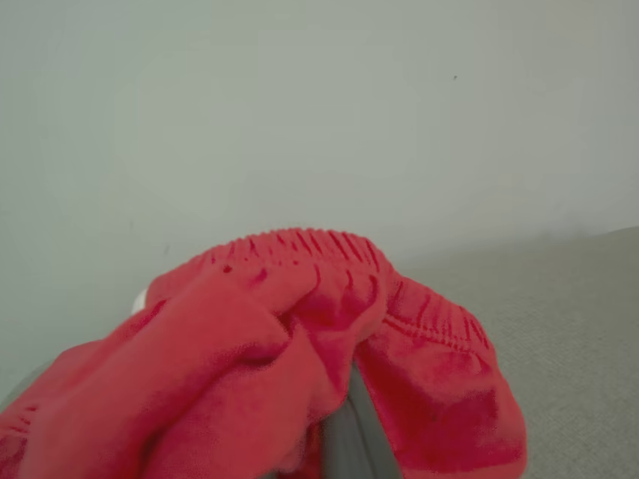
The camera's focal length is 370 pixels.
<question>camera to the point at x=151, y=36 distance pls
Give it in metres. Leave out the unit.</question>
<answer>0.331</answer>
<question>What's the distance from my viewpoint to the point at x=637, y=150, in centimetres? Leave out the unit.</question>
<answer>66.9</answer>
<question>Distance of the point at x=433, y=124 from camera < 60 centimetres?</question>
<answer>yes</answer>
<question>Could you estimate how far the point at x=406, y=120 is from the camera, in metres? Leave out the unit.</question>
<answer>0.461</answer>
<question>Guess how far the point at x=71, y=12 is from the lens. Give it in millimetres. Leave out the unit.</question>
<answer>302</answer>
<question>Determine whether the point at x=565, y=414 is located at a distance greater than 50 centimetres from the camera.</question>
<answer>no</answer>
